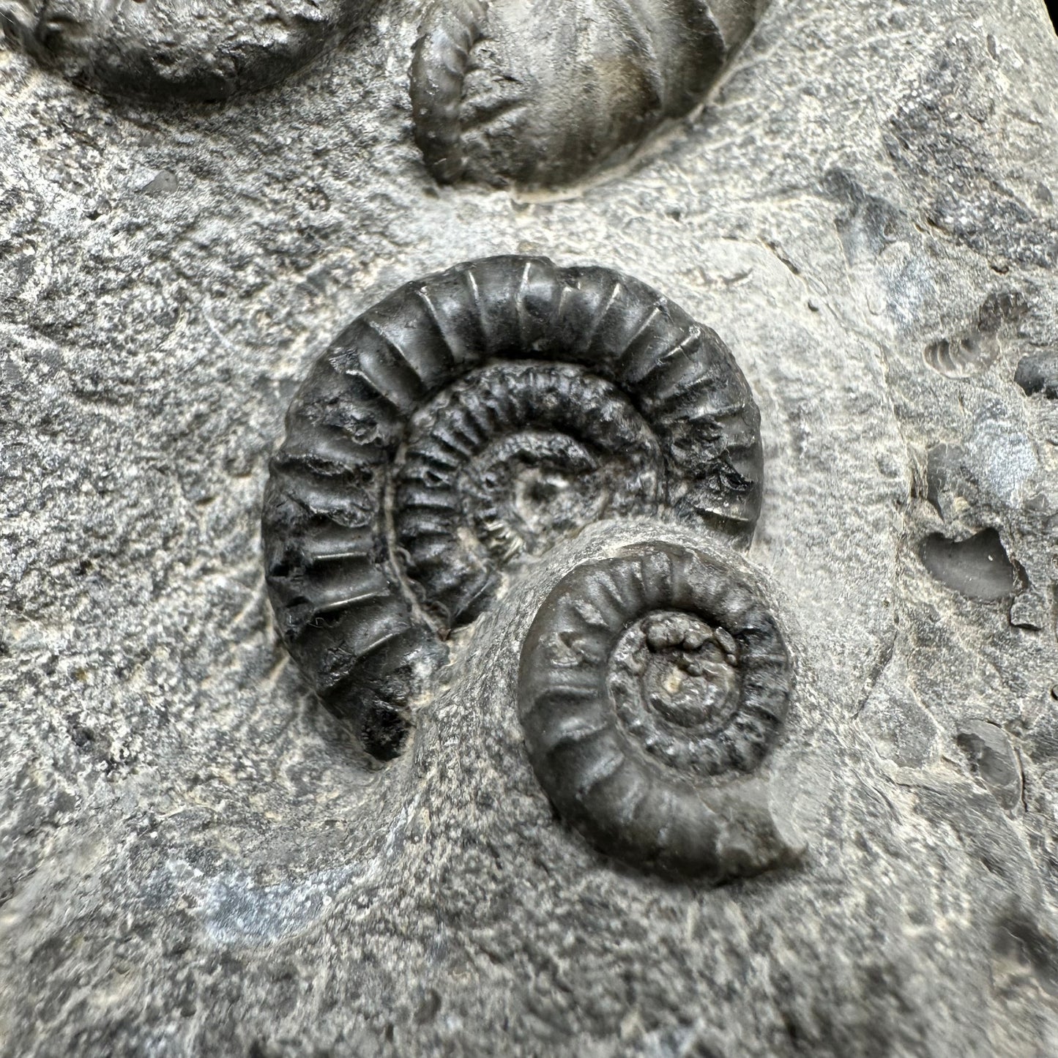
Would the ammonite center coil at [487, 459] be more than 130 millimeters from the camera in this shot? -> no
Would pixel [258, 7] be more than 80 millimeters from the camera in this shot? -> no
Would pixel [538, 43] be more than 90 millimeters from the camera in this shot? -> no
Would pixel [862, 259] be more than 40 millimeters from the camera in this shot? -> yes
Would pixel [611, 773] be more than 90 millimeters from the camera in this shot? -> no
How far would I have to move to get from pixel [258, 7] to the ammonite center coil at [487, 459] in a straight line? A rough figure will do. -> ~1 inch
